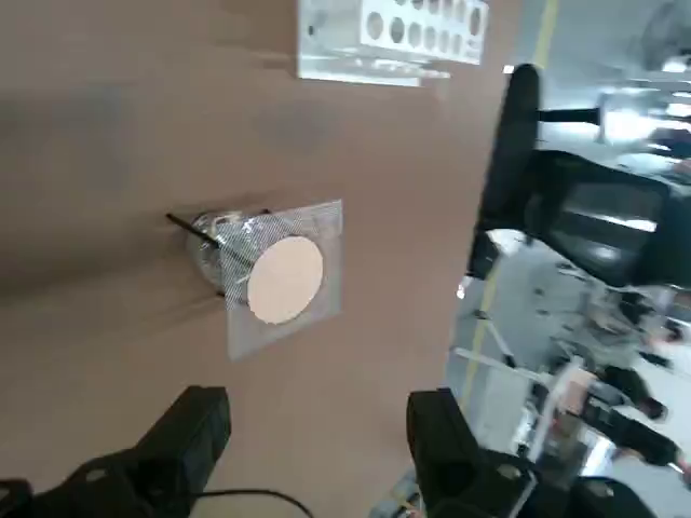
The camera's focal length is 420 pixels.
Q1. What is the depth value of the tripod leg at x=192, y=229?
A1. 393 mm

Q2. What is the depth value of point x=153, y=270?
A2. 416 mm

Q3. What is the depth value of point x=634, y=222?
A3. 1601 mm

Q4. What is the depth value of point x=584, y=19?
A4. 2763 mm

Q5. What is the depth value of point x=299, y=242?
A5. 373 mm

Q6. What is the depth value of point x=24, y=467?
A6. 386 mm

